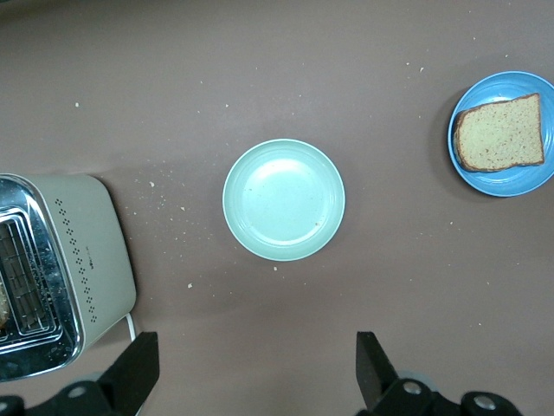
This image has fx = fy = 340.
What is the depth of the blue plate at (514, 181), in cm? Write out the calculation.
Physical span ≈ 19.7 cm
Edge pixels: (500, 73), (500, 196)
Span in pixels = 196 − 73 = 123 px
Depth = focal length × physical span ÷ span in pixels = 340 × 19.7 ÷ 123 = 54.5 cm
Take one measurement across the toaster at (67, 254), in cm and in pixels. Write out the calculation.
Physical span ≈ 25.0 cm
Edge pixels: (67, 175), (67, 364)
Span in pixels = 364 − 175 = 189 px
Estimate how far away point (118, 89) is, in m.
0.541
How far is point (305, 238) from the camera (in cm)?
56.2
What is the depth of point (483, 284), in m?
0.581
